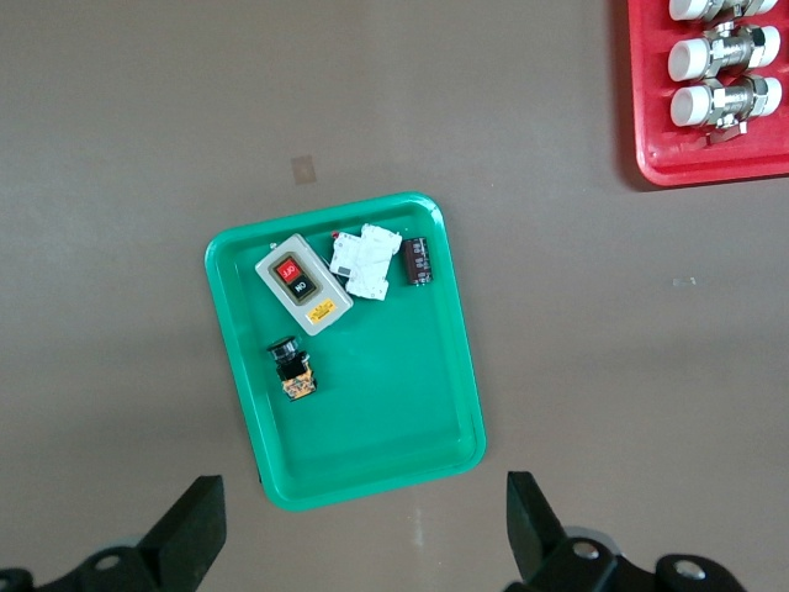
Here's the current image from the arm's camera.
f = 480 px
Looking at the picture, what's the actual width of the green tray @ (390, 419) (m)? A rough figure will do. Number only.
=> 0.26
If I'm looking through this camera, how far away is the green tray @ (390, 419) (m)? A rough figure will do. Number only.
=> 0.57
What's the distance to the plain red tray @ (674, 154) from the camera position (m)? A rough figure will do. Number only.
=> 0.56
